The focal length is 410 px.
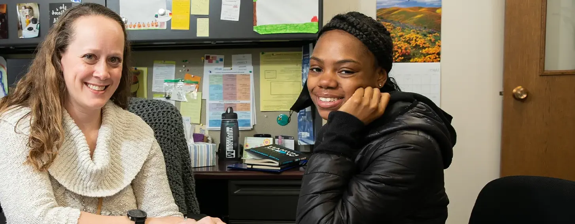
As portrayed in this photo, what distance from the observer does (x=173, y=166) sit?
146 cm

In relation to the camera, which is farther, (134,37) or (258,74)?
(258,74)

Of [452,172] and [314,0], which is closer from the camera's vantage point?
[314,0]

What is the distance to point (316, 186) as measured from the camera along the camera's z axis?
0.93 meters

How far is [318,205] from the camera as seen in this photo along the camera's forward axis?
3.00 feet

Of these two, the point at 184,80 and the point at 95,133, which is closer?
the point at 95,133

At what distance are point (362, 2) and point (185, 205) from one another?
1.37 meters

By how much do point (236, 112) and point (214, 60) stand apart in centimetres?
30

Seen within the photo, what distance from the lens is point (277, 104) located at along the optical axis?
85.0 inches

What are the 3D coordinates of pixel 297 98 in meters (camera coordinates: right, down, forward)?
(0.05, -0.07, 2.06)

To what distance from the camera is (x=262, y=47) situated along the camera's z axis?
2129 mm

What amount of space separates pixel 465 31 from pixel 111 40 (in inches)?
68.6

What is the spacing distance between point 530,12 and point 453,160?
84 centimetres

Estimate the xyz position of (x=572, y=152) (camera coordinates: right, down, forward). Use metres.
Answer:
(1.41, 0.20, 2.01)

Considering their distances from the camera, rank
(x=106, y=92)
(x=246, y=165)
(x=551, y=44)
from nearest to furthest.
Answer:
(x=106, y=92) → (x=246, y=165) → (x=551, y=44)

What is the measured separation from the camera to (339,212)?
889mm

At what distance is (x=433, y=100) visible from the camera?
2164 millimetres

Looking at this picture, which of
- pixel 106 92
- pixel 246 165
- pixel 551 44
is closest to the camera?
pixel 106 92

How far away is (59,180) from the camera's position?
3.56 feet

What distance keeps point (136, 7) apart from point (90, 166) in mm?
934

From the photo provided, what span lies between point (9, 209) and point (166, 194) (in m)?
0.41

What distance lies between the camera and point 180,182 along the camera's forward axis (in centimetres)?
147

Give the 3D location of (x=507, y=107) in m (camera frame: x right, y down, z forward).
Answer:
(1.12, -0.02, 2.06)
